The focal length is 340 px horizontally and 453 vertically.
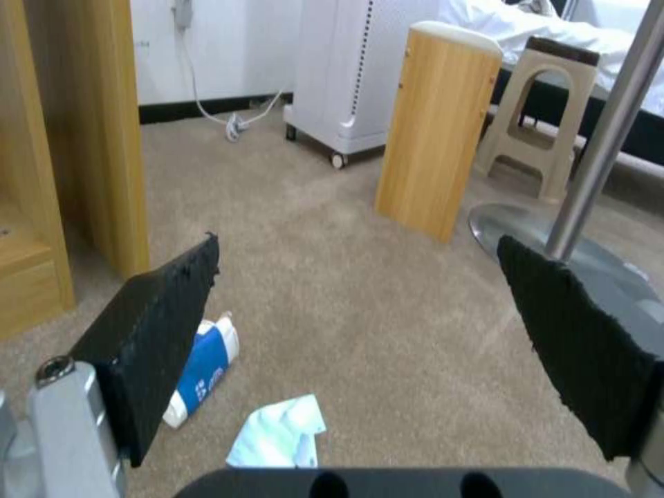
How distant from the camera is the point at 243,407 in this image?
1.545 ft

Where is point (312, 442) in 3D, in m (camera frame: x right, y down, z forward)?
(-0.026, 0.192, 0.436)

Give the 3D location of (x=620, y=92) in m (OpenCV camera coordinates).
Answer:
(0.702, -0.281, 0.804)

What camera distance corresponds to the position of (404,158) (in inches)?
35.69

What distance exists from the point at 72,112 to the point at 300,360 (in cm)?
47.5

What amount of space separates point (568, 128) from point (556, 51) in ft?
0.814

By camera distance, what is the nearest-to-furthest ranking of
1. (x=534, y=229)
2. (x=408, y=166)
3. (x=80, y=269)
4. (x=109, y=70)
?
(x=109, y=70), (x=80, y=269), (x=408, y=166), (x=534, y=229)

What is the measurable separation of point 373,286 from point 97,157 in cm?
53.0

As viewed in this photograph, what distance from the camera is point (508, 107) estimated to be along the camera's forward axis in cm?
141.5

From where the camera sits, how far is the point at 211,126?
1274mm

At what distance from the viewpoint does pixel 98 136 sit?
50.9 centimetres

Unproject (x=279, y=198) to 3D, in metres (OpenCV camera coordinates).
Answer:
(-0.147, -0.104, 0.948)

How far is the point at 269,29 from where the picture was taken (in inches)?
57.82

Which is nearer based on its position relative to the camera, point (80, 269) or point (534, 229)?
point (80, 269)

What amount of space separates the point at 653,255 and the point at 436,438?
1243 millimetres

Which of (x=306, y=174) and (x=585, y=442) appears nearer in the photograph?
(x=585, y=442)

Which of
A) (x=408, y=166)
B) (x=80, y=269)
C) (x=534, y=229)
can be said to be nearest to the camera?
(x=80, y=269)

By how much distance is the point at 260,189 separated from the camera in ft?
3.180

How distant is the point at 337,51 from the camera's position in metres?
1.073

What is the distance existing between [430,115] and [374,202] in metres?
0.276

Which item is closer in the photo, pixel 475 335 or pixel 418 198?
pixel 475 335

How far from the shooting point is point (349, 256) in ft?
2.601

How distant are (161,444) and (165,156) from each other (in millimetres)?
761
